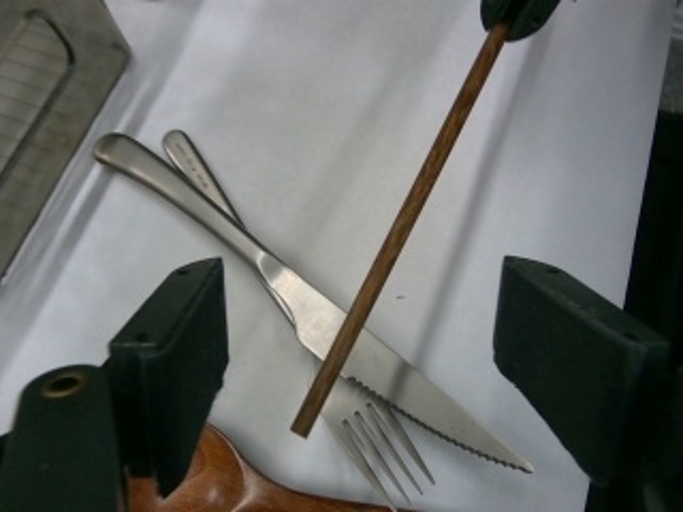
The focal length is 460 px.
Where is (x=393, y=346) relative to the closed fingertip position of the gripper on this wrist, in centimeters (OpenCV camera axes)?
(1.7, 3.0, 8.2)

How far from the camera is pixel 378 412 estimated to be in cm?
18.3

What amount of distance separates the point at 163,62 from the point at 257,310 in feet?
0.470

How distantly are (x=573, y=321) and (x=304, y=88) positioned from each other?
192 millimetres

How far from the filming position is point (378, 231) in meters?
0.212

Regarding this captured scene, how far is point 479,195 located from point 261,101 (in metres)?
0.116

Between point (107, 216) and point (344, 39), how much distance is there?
0.150 meters

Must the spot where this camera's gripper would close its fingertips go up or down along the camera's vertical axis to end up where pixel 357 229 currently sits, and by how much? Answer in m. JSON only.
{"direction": "up", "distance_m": 0.020}

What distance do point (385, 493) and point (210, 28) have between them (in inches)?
9.49

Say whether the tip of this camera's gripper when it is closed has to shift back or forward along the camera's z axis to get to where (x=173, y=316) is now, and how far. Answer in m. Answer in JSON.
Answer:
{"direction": "back", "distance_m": 0.041}

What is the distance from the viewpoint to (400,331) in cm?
19.8

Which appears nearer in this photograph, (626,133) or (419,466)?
(419,466)

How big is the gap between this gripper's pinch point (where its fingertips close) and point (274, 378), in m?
0.095

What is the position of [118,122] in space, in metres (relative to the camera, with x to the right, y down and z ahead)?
(-0.112, -0.067, 0.228)

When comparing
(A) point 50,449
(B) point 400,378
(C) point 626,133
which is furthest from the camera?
(C) point 626,133

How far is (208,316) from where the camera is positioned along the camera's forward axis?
8.4 cm

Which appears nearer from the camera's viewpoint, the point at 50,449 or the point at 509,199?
the point at 50,449

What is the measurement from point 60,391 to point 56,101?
183mm

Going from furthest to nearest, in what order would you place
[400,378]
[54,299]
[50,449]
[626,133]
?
[626,133]
[54,299]
[400,378]
[50,449]

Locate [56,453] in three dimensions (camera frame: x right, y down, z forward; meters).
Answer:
(-0.032, 0.022, 0.050)

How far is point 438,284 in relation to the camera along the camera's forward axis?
204mm

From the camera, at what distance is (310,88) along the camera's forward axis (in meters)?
0.235

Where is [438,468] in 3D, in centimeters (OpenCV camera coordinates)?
(3.8, 8.3, 18.2)

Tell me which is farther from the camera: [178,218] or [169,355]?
[178,218]

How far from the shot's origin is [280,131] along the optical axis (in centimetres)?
22.7

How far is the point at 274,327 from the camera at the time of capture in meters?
0.198

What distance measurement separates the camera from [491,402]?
0.622 feet
